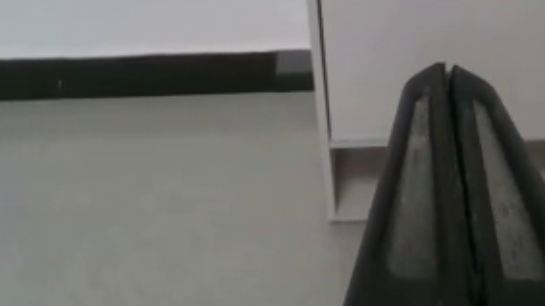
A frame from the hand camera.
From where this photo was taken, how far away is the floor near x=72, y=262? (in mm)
Approx. 627 mm
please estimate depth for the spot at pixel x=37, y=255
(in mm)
Approx. 637 mm
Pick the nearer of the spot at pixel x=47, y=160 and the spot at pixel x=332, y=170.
The spot at pixel x=332, y=170
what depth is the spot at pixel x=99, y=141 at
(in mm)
Approx. 719 mm
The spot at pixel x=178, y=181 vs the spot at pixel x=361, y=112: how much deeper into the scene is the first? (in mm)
Approx. 172 mm
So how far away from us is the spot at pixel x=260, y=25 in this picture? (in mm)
Approx. 685 mm
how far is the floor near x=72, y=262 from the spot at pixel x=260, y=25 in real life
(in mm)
Approx. 295 mm
